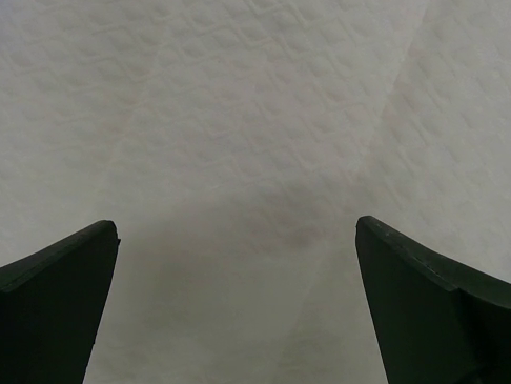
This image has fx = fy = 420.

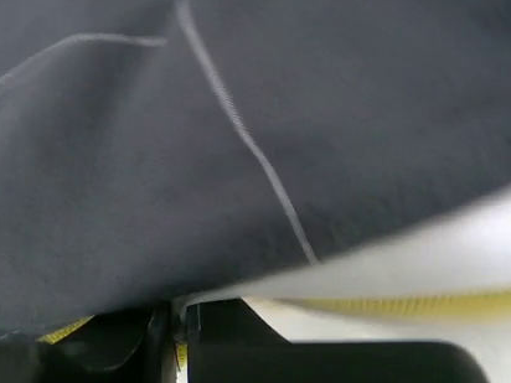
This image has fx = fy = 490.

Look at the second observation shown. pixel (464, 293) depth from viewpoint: 19.7 centimeters
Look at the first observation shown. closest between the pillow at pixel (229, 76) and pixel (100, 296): pixel (100, 296)
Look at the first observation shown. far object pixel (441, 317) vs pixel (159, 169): pixel (159, 169)
